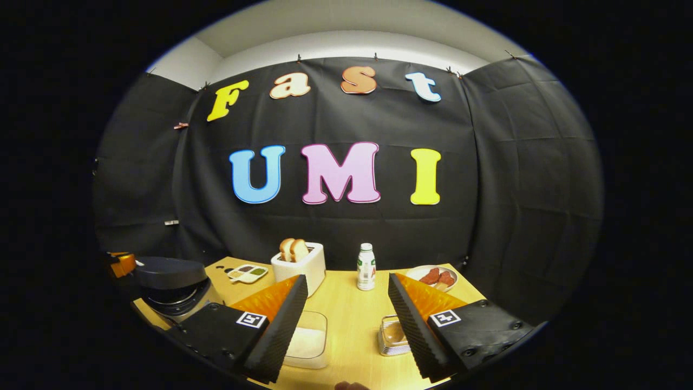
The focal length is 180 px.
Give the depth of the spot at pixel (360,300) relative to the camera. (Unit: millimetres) ~487 mm.
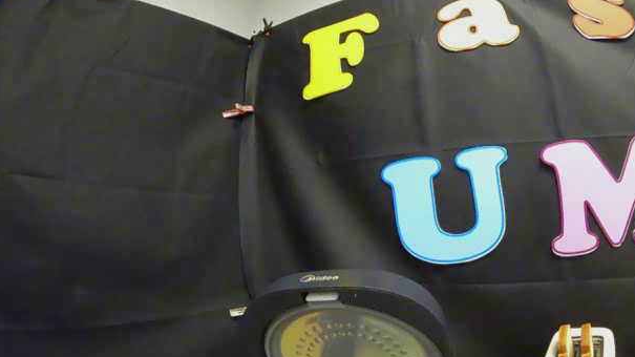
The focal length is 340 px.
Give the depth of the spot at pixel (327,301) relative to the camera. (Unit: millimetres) ~292 mm.
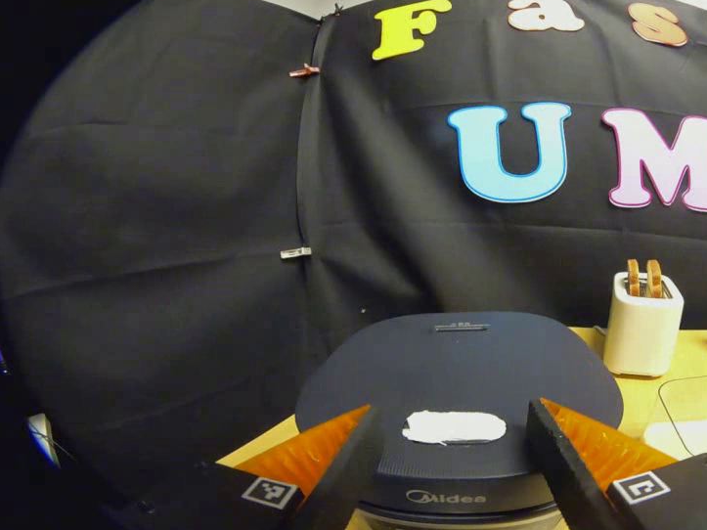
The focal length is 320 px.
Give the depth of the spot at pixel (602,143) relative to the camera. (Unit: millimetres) ~528 mm.
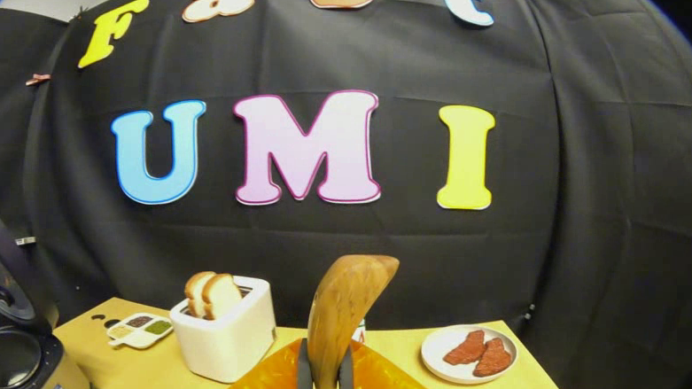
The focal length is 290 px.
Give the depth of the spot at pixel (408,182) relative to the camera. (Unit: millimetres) ~708 mm.
